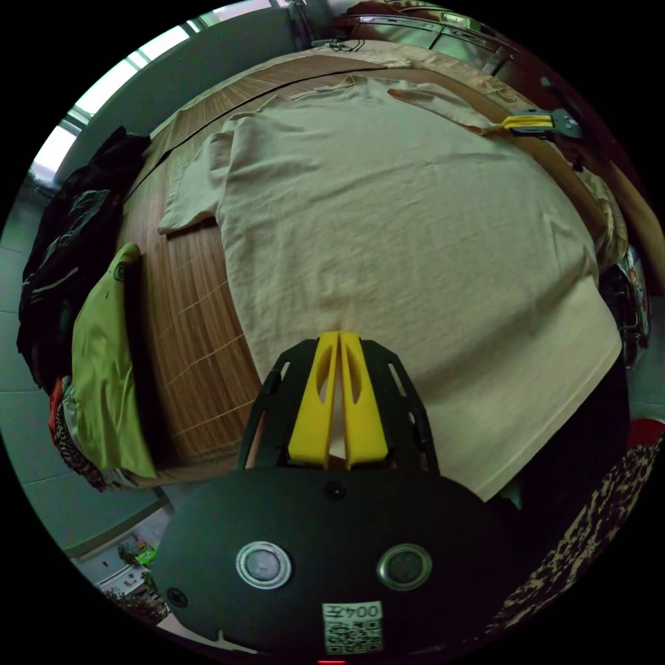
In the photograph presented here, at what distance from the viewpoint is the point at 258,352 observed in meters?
0.370

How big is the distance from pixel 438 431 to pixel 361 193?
533mm

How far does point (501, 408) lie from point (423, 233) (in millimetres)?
413

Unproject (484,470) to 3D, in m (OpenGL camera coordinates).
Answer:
(0.346, -0.304, -0.308)

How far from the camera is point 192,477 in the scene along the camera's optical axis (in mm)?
380

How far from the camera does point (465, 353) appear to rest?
0.329 m

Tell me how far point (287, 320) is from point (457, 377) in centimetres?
35.4

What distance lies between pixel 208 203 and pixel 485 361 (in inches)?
31.08

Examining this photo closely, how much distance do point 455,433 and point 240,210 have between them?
0.705 m

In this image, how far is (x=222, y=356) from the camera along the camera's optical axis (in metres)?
0.384

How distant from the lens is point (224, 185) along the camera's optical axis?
37.9cm

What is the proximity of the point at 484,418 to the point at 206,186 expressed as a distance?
0.979 m

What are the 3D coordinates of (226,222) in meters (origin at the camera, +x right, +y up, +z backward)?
(-0.265, 0.284, -0.377)

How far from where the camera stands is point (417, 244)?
1.124 ft

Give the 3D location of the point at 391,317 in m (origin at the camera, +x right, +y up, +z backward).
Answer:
(0.102, 0.040, -0.346)

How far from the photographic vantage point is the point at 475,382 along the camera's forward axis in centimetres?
33.3

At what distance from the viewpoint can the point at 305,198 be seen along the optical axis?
373 millimetres

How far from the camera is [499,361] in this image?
322mm
